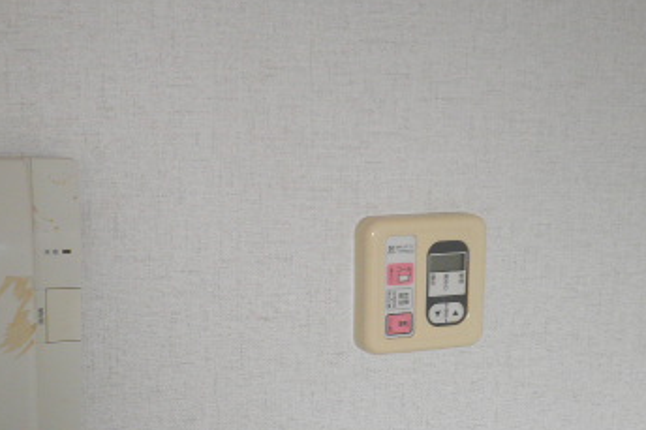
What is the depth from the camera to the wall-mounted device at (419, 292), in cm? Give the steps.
Edges: (419, 214), (419, 351)
Physical size across the line of sight: about 12.2 cm
Size in the image = 351 - 214 = 137 px
Focal length: about 900 px
Depth = focal length * physical size / size in the image = 900 * 12.2 / 137 = 80.1 cm
